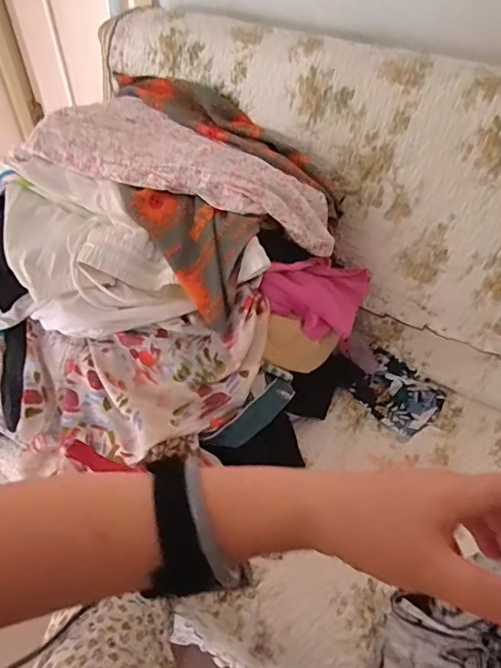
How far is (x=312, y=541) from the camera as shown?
0.875 feet

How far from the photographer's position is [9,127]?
1.821 m

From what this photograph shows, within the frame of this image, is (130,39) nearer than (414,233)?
No

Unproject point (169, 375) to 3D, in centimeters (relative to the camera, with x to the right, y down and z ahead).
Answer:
(-10.9, 5.6, 68.6)

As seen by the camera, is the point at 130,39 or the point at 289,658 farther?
the point at 130,39

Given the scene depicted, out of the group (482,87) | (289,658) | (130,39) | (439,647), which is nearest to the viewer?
(439,647)

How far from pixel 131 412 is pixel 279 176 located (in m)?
0.410

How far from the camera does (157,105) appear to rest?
2.845 ft

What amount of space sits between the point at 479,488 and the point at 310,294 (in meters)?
0.510

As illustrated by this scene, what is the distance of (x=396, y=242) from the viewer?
2.654 feet

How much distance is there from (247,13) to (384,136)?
0.574 m

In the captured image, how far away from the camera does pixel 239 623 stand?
2.149ft

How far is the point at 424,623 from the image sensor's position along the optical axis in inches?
15.20

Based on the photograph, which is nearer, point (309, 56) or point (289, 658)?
point (289, 658)

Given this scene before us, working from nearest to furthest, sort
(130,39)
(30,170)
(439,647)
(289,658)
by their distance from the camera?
(439,647), (289,658), (30,170), (130,39)

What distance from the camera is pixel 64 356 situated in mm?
690

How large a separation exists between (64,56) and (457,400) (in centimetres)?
180.6

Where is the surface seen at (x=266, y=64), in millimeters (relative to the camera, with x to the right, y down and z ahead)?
(26, -432, 815)

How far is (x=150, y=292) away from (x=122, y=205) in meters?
0.128

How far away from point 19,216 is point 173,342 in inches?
11.31

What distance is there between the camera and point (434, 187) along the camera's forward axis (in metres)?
0.755

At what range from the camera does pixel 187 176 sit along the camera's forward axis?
72.7cm

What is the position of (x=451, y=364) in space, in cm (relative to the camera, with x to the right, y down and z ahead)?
(33.6, 5.1, 85.1)
